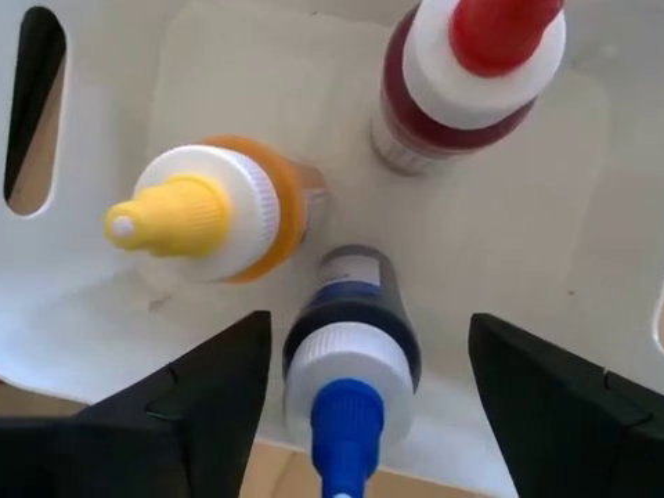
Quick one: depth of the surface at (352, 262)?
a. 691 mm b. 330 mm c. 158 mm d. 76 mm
c
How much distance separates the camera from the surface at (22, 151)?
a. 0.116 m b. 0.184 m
b
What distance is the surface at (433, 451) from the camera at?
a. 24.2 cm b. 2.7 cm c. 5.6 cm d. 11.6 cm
d
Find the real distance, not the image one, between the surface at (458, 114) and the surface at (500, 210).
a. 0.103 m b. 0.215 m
a
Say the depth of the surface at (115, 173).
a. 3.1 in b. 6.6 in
b
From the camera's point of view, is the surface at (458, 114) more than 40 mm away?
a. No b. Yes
b
